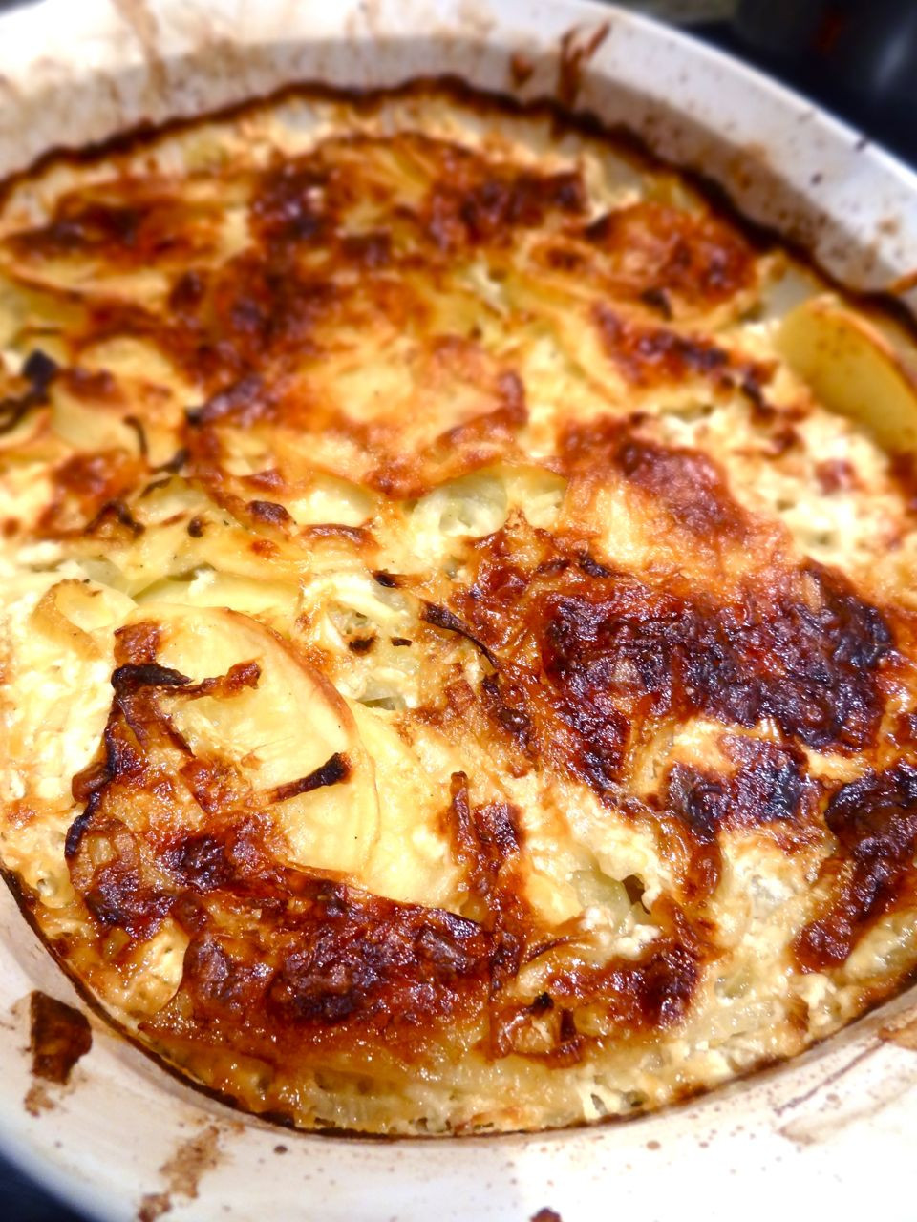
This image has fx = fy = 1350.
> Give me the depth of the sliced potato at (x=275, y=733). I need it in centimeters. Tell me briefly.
About 27 centimetres from the camera.
